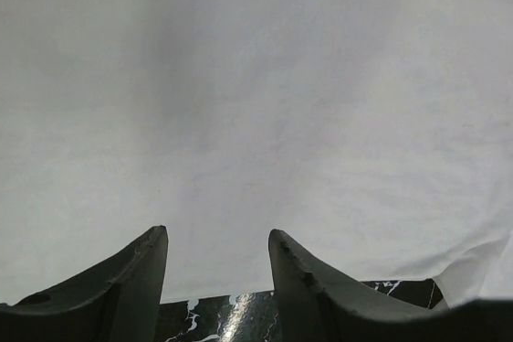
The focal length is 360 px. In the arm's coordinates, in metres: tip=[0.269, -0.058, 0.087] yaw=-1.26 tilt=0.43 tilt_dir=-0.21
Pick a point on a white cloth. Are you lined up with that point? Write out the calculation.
White cloth: at (329, 106)
Going straight down, the gripper lands at: (190, 161)
Gap right in the image ≈ 0.086 m
Gap up in the image ≈ 0.030 m
Image right, in the arm's axes = (cos(yaw), sin(yaw)) = (cos(-1.26), sin(-1.26)) = (0.306, -0.952)
Image up, in the arm's axes = (-sin(yaw), cos(yaw)) = (0.952, 0.306)
Move = gap right × image right + gap up × image up = 0.086 × (0.306, -0.952) + 0.030 × (0.952, 0.306) = (0.055, -0.073) m
Goal = tip + move = (0.269, -0.058) + (0.055, -0.073) = (0.324, -0.131) m
Length of the move = √(0.055² + (-0.073)²) = 0.091 m
Lined up (within 0.02 m)? 0.091 ≥ 0.02, so no
